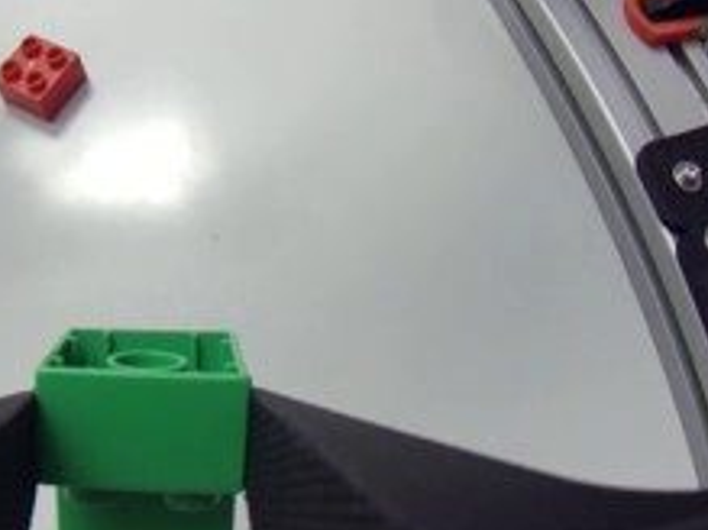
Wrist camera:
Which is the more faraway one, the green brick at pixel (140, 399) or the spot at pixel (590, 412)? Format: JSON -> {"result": "spot at pixel (590, 412)"}
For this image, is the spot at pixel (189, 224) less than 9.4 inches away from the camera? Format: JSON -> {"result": false}
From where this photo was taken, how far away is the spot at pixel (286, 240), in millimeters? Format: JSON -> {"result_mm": 307}
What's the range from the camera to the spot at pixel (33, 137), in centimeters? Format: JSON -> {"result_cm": 31.6}
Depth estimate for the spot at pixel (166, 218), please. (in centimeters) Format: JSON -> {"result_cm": 30.6}
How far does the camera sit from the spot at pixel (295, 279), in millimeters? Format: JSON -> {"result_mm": 301}
